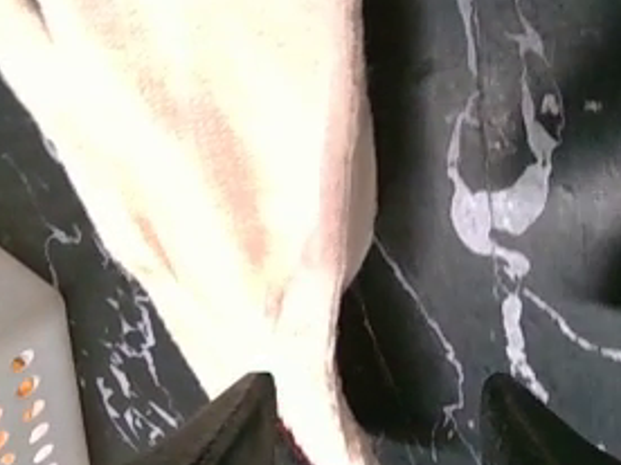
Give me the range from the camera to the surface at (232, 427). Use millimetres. About 112 mm.
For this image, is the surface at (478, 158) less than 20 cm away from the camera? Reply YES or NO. YES
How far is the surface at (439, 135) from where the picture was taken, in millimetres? The surface at (439, 135) sits about 152 mm away.
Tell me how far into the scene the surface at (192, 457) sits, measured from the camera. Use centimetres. I'd estimate 10.0 cm.
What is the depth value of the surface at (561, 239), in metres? 0.147 m, roughly.
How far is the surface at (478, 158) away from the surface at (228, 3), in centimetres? They're about 5.2 cm apart.
